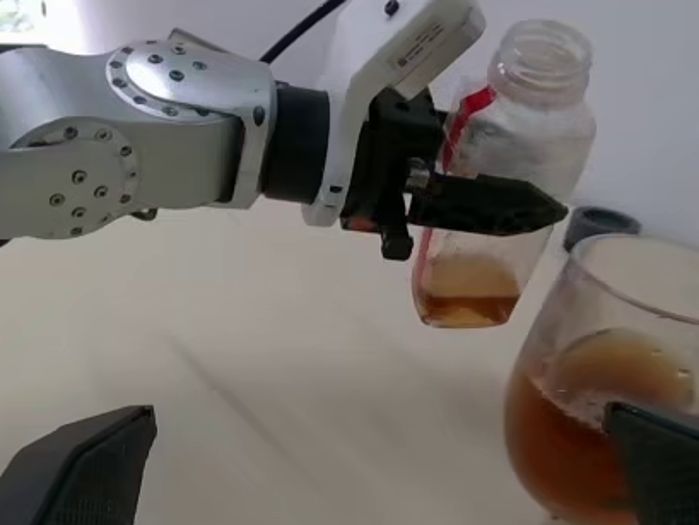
Which edge of the photo, left or right, is the drink farther from?
Answer: Left.
If objects were handed over in order from the top of the image to the bottom, which of the bottle near (525, 127) or the drink would be handed over first?
Answer: The bottle.
Were the photo printed and hung upside down on a wall, which of the drink or the bottle near (525, 127) would be seen nearer the floor?
Answer: The bottle.
